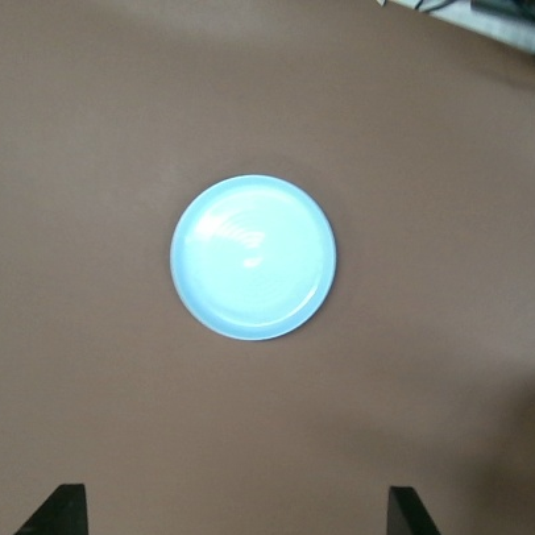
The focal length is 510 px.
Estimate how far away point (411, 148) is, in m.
0.576
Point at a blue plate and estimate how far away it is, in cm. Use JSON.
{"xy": [253, 257], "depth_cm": 59.0}
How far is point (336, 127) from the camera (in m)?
0.579
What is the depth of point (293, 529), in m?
0.619
